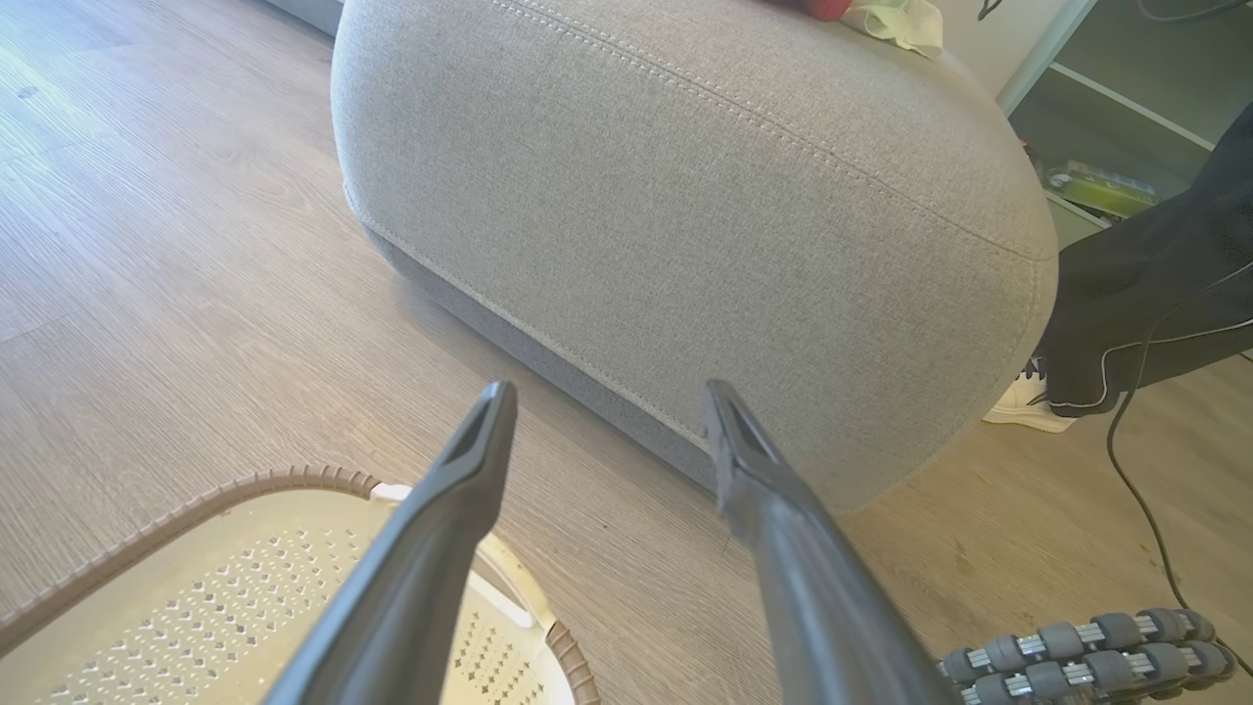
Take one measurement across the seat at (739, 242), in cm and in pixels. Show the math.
Physical size ≈ 54.4 cm
Endpoints: (340, 165), (1052, 304)
Size in pixels = √((1052 - 340)² + (304 - 165)²) = 725 px
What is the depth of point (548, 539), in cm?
41.1
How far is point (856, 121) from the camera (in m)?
0.269
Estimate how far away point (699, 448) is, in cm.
38.8
